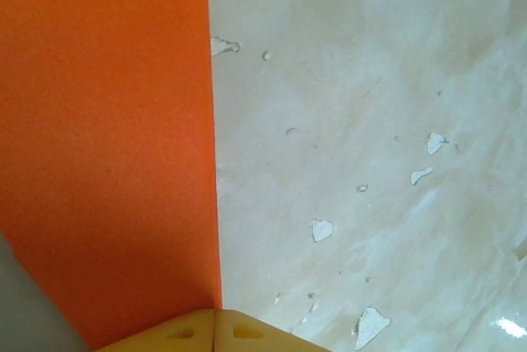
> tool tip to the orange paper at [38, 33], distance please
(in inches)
I estimate 3 in.
